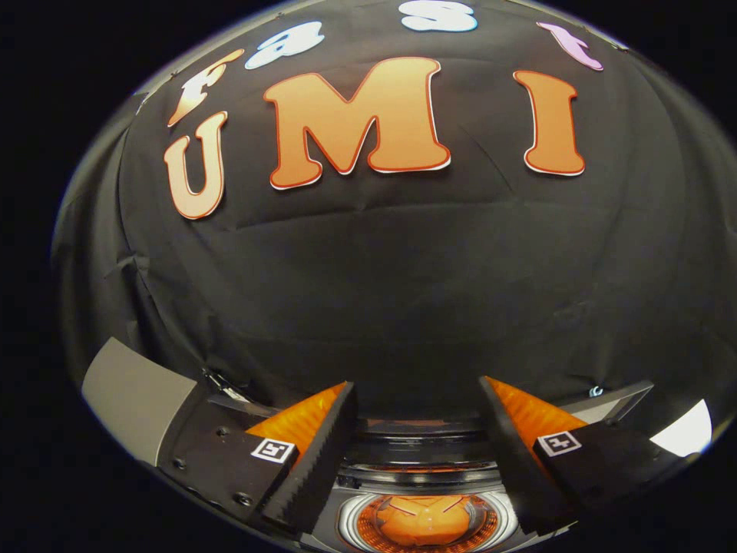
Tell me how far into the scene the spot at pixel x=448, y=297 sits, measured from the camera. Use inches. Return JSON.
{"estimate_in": 21.5}
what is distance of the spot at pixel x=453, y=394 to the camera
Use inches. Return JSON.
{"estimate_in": 27.9}
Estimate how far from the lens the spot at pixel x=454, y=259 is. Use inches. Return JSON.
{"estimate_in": 19.8}
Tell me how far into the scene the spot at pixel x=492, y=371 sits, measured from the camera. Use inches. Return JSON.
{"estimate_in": 25.3}
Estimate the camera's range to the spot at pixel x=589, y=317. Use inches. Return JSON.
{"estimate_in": 20.3}
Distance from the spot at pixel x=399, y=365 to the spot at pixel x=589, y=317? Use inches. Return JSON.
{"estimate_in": 23.6}
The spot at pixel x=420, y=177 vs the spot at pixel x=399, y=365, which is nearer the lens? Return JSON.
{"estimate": "spot at pixel x=420, y=177"}
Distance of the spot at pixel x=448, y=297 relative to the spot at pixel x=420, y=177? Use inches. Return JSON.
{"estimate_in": 12.0}
